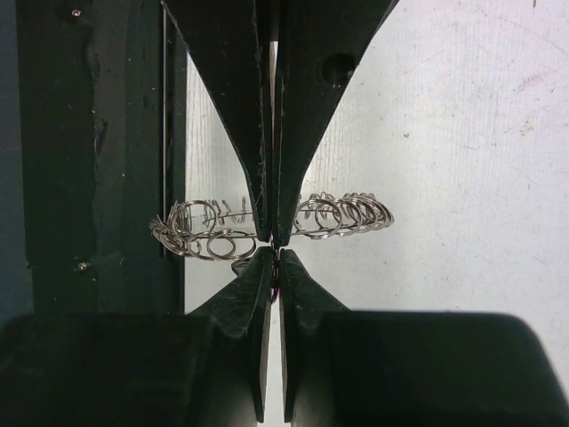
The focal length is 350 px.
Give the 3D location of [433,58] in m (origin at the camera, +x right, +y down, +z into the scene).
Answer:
(0.152, -0.155, 0.349)

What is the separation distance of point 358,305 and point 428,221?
4.49 inches

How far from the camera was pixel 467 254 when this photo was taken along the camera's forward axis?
0.369 meters

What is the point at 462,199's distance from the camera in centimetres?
36.3

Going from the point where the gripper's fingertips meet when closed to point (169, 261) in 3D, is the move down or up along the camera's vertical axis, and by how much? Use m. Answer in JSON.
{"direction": "down", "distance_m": 0.032}

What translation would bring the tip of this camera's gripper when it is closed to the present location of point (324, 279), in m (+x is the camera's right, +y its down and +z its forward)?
(0.046, 0.051, 0.214)

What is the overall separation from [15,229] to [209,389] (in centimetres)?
39.7

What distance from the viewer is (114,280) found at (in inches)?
13.91

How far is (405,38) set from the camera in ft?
1.134

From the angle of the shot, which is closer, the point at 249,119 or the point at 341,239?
the point at 249,119

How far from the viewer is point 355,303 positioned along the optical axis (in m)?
0.368

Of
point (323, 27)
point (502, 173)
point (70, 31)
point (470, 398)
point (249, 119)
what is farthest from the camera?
point (502, 173)

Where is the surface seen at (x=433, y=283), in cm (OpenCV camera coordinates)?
(16.0, 7.5, 37.0)

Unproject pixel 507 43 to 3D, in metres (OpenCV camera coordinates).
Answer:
(0.228, -0.171, 0.351)

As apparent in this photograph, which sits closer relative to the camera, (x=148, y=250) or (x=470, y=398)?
(x=470, y=398)

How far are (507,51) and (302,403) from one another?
1.363 ft

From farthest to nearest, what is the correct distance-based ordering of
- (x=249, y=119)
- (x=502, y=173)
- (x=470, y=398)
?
(x=502, y=173), (x=249, y=119), (x=470, y=398)

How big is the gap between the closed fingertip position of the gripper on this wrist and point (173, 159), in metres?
0.235

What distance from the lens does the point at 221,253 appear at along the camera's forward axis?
36.2 centimetres

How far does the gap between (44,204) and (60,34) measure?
164mm

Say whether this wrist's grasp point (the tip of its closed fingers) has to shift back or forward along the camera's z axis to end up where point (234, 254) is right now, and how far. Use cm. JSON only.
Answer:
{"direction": "forward", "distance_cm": 20.8}

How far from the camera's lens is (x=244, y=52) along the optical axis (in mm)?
79

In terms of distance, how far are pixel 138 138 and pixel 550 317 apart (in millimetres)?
477

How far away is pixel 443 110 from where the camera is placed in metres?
0.354

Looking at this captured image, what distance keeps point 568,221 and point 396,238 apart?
0.189 metres

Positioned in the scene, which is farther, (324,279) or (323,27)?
(324,279)

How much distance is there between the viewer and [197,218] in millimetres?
354
